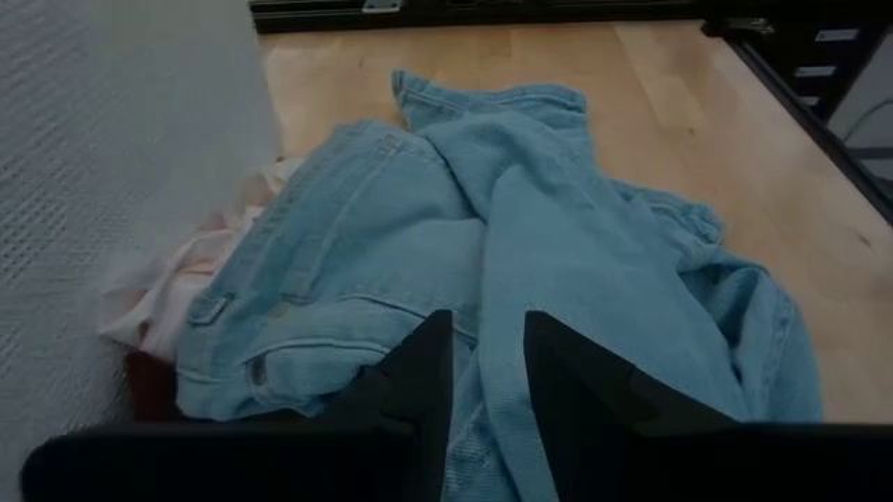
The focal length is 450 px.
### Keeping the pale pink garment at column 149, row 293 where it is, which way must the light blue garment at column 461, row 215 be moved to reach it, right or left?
left

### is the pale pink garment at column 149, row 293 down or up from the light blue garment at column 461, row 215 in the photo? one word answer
down

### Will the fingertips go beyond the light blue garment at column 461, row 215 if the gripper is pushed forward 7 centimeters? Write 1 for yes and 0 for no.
0

